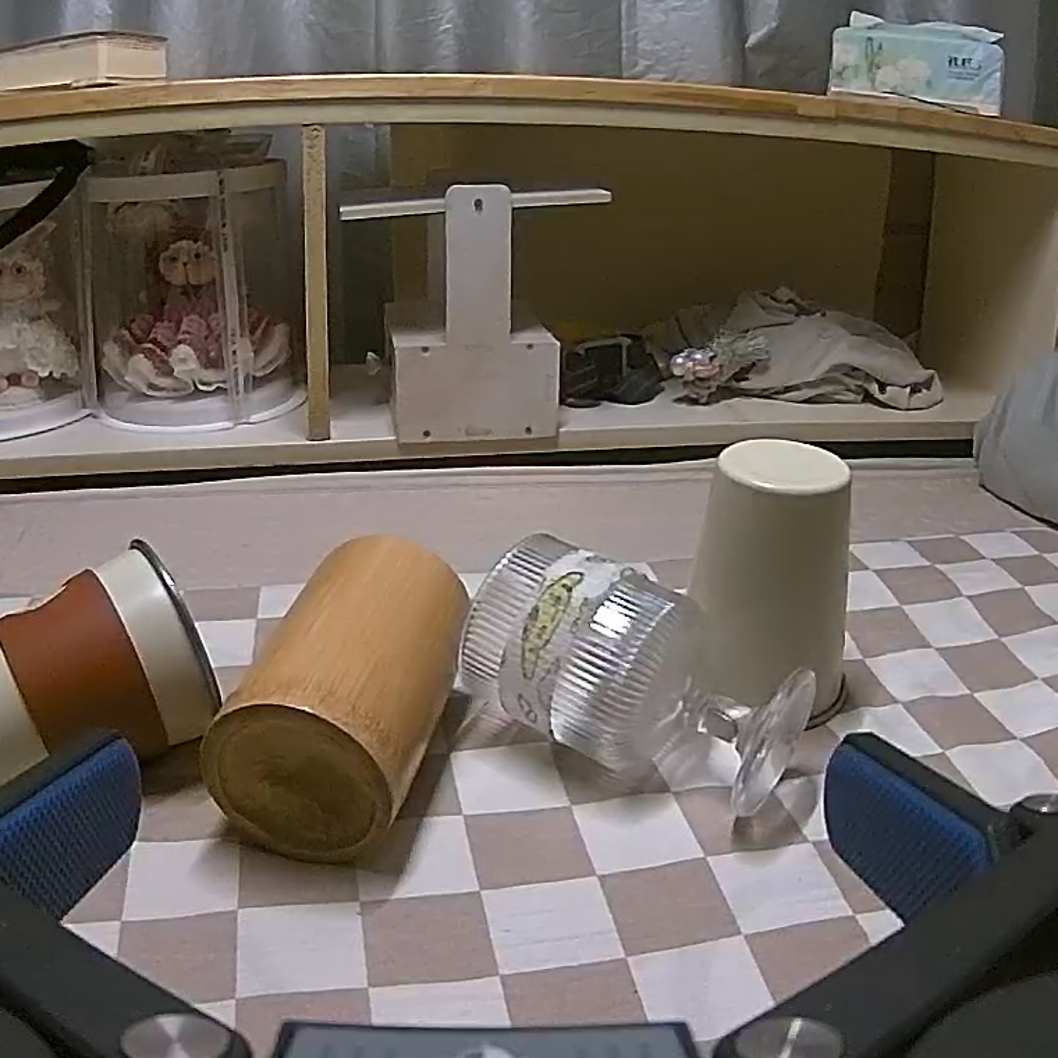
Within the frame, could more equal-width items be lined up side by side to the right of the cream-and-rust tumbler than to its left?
yes
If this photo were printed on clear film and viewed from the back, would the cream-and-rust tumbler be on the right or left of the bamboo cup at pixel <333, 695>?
right
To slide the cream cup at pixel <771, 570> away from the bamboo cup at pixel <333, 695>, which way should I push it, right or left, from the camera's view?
right
